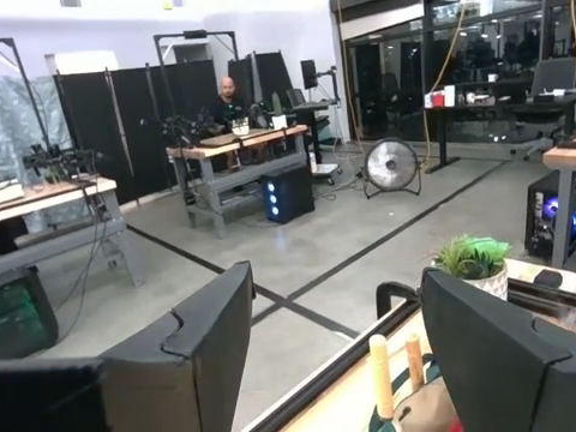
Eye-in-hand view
Which object lies further away from the lens, the spot at 364,388 or the spot at 270,21?
=> The spot at 270,21
closer to camera: the spot at 333,120 or the potted plant located at 471,261?
=> The potted plant located at 471,261
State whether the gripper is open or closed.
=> Open
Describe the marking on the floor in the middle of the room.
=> Dark lines that cross each other
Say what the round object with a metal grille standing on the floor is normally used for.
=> It is a fan, used to blow air around and cool a room.
Give the depth of the spot at 538,173 relative to the camera.
=> 4.14 metres
How far is the potted plant located at 471,261 from the spot at 189,209?
=> 3.48 metres
